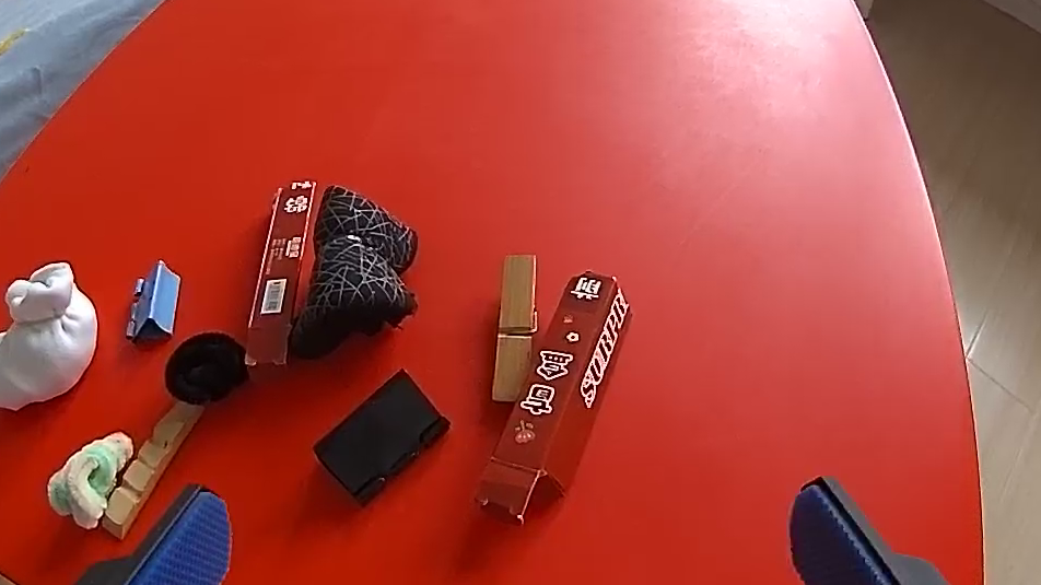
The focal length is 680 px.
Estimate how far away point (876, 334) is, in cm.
23.4
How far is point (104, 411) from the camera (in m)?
0.235
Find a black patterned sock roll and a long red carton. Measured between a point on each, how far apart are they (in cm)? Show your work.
Black patterned sock roll: at (353, 270), depth: about 22.4 cm
Long red carton: at (561, 390), depth: about 21.3 cm
Gap across the image: about 7.9 cm
Depth gap = 22.4 - 21.3 = 1.1 cm
Total distance = sqrt(gap across the image^2 + depth gap^2) = sqrt(7.9^2 + 1.1^2) = 8.0 cm
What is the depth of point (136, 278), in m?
0.278
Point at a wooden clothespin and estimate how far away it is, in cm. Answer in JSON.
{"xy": [156, 456], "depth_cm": 21.7}
